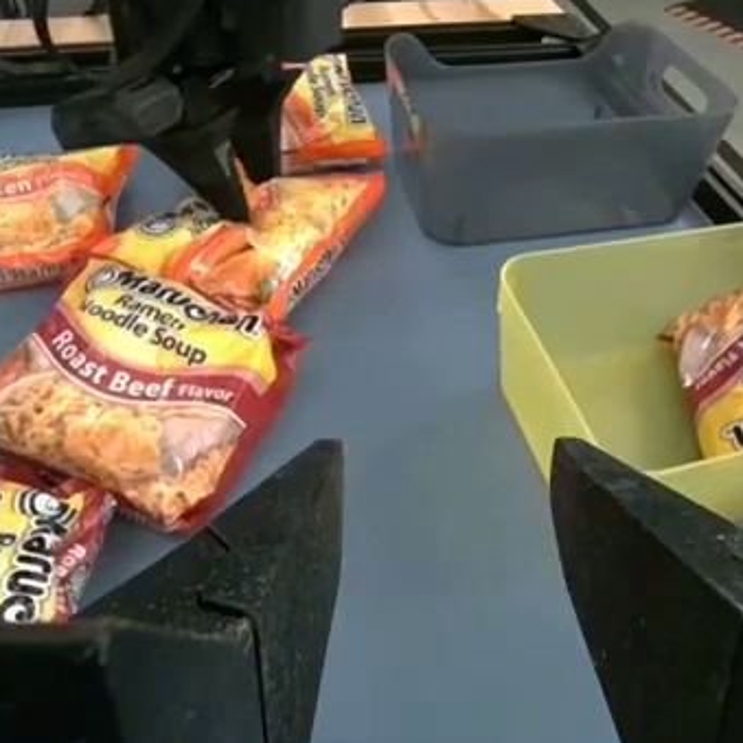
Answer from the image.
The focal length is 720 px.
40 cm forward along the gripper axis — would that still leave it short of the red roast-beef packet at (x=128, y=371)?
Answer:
No.
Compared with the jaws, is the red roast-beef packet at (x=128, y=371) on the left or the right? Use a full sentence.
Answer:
For alignment with the red roast-beef packet at (x=128, y=371), the direction of travel is left.
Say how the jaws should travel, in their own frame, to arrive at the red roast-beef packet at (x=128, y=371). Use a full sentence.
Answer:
The fingertips will meet the red roast-beef packet at (x=128, y=371) after a gripper-frame move of 12.4 cm to the left, 5.5 cm down and 18.1 cm forward.
